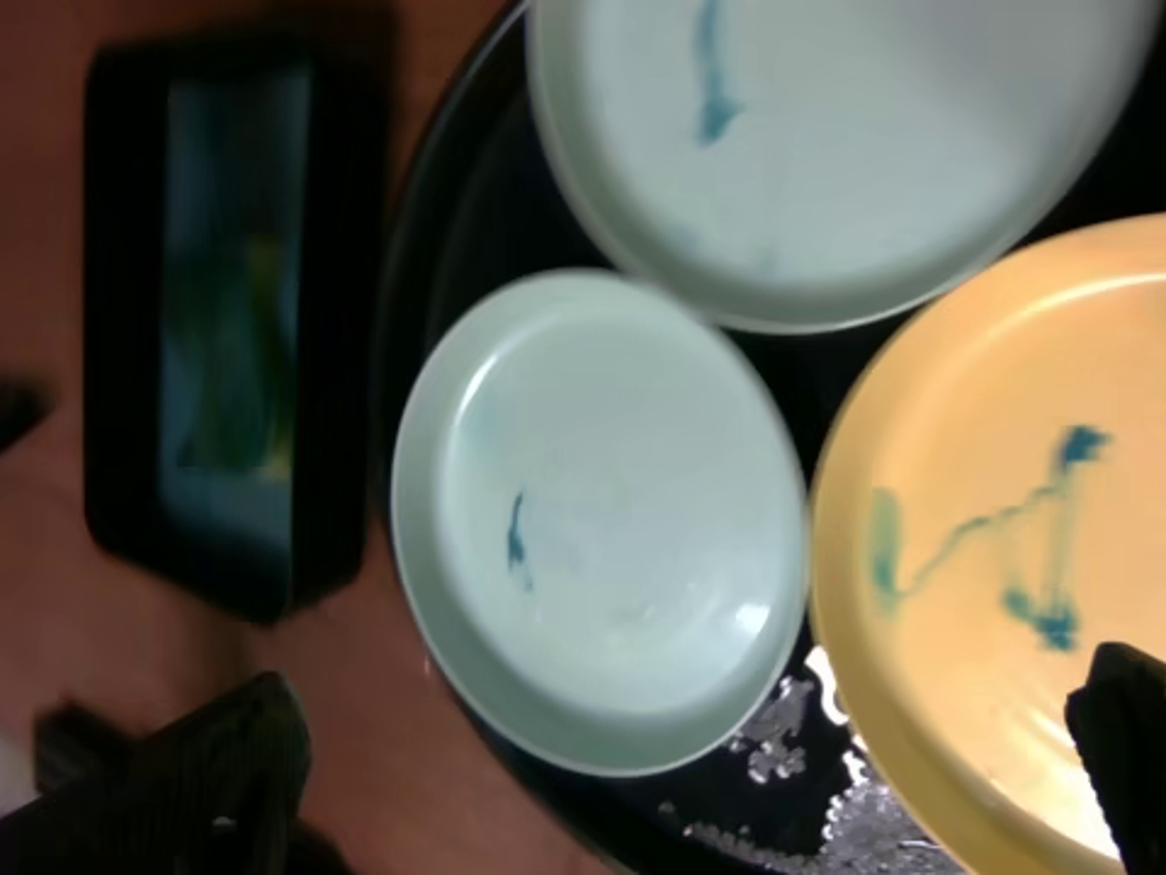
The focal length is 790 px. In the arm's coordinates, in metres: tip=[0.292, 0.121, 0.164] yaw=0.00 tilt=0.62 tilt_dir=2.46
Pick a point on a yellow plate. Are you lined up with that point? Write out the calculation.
Yellow plate: at (1164, 487)
Spot straight below the gripper: (939, 527)
Gap right in the picture ≈ 0.058 m
Gap up in the picture ≈ 0.016 m
Picture right, in the arm's axes = (cos(yaw), sin(yaw)) = (cos(0.00), sin(0.00)) = (1.000, 0.000)
Picture up, in the arm's axes = (-sin(yaw), cos(yaw)) = (0.000, 1.000)
Move = gap right * picture right + gap up * picture up = 0.058 * (1.000, 0.000) + 0.016 * (0.000, 1.000) = (0.058, 0.016) m
Goal = tip + move = (0.292, 0.121) + (0.058, 0.016) = (0.350, 0.137) m
Distance to move = sqrt(0.058^2 + 0.016^2) = 0.060 m
Lined up (within 0.02 m)? 0.060 >= 0.02, so no
